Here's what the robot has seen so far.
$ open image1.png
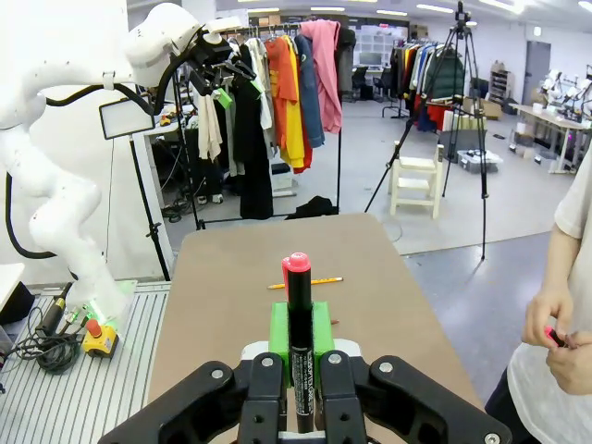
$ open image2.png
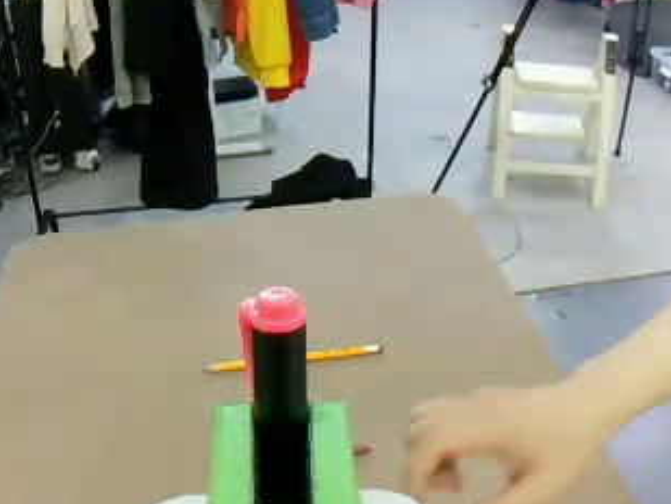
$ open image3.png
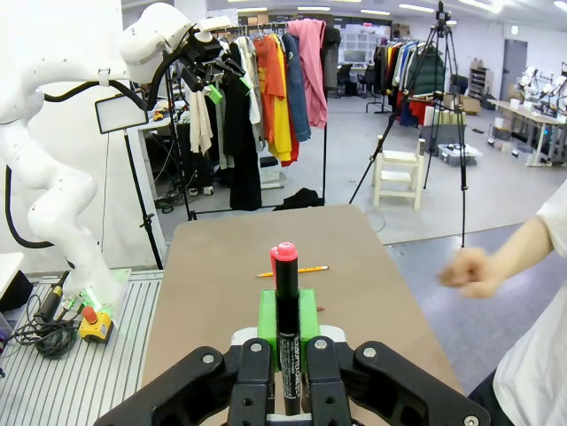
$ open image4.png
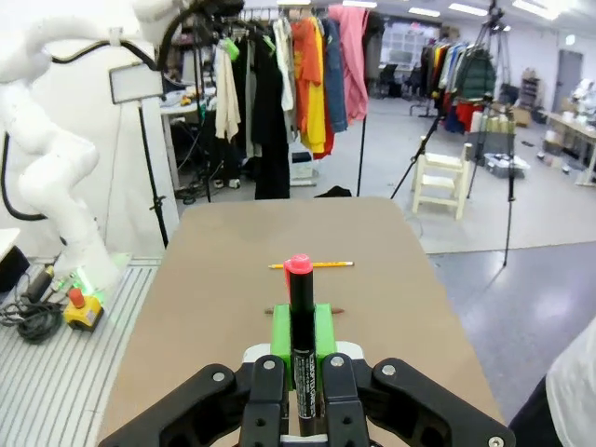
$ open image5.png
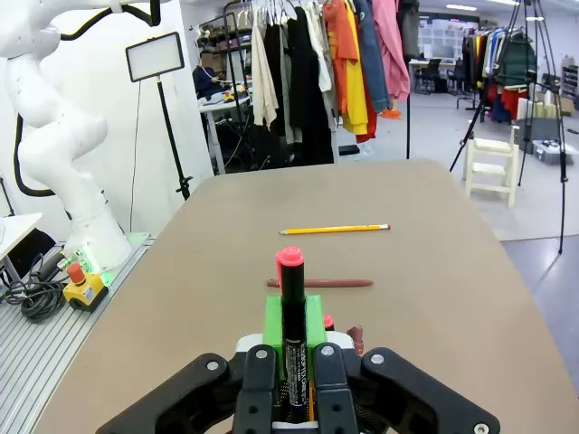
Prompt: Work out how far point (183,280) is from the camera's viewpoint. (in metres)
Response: approx. 0.48 metres

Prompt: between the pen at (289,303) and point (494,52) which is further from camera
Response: point (494,52)

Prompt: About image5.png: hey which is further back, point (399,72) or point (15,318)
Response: point (399,72)

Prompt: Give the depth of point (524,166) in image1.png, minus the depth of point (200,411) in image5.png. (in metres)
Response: 3.71 metres

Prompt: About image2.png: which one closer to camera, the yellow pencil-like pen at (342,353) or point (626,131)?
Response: the yellow pencil-like pen at (342,353)

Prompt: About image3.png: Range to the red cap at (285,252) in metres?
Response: approx. 0.12 metres

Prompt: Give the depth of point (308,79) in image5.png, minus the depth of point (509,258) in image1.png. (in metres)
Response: -0.67 metres

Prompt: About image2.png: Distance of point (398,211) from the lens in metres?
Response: approx. 1.04 metres

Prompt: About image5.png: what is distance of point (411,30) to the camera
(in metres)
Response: approx. 1.55 metres

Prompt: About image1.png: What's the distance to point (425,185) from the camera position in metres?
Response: approx. 2.86 metres

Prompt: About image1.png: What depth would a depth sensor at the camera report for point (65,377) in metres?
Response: approx. 0.69 metres

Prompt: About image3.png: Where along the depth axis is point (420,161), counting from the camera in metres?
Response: approx. 2.64 metres

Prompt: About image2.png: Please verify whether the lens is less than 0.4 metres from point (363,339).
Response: no

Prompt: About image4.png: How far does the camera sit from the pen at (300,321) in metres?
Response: approx. 0.12 metres

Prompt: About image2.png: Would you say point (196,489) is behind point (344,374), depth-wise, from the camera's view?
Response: no

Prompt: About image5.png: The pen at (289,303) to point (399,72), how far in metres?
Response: approx. 1.81 metres

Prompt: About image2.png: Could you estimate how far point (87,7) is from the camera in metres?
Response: approx. 1.83 metres

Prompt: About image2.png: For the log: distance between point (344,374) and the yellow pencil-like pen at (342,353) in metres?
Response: approx. 0.03 metres

